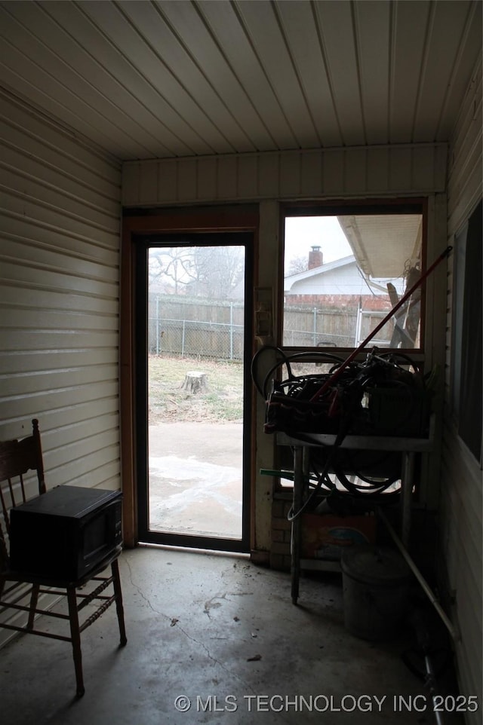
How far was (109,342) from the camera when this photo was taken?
3.45m

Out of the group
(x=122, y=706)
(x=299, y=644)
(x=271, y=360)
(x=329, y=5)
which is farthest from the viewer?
(x=271, y=360)

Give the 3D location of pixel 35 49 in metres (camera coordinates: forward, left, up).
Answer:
(2.10, 0.92, 1.40)

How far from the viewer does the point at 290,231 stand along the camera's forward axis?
11.0 feet

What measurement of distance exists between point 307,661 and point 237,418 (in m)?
1.63

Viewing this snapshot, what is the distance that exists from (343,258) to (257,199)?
73cm

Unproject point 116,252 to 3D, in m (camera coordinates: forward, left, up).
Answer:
(3.52, 0.93, 0.82)

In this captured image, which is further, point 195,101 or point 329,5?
point 195,101

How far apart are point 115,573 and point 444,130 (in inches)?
126

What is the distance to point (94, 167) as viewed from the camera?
322 cm

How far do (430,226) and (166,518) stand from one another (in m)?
2.89

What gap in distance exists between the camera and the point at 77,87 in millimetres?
2432

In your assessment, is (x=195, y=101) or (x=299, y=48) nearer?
(x=299, y=48)

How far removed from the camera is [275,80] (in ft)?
7.61

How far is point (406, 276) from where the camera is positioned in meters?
3.17

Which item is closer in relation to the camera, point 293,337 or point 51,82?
point 51,82

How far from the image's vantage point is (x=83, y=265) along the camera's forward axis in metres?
3.12

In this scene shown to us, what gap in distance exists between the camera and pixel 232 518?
3.67 metres

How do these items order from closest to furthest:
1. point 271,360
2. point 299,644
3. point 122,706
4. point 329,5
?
point 329,5 → point 122,706 → point 299,644 → point 271,360

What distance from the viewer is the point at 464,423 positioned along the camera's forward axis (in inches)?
86.6

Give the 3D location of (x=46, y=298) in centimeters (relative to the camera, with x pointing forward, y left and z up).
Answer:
(276, 115, 38)

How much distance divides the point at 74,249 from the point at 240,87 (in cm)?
142

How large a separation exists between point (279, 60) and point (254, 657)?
9.56ft
